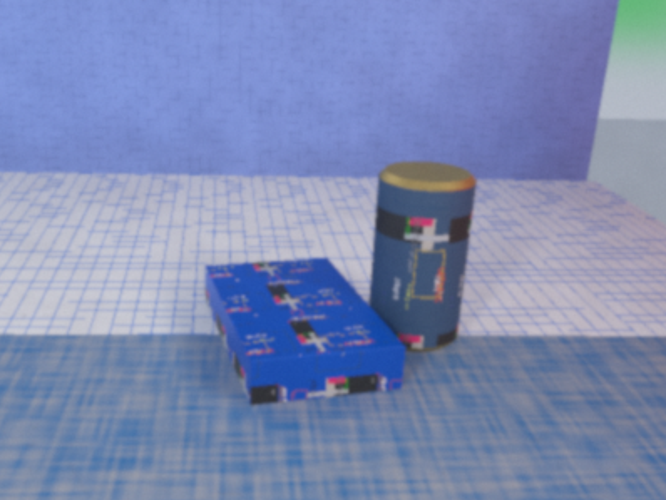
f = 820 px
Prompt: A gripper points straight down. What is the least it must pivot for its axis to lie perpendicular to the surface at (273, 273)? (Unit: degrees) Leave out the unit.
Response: 0

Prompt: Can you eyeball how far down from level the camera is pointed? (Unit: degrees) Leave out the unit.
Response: 19

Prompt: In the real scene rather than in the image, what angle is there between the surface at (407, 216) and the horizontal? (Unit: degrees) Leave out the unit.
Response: 90

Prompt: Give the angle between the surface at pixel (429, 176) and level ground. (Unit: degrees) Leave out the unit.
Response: 2

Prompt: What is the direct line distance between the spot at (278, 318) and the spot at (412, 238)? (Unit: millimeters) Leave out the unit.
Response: 103

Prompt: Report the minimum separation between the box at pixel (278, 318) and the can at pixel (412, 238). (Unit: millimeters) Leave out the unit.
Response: 6

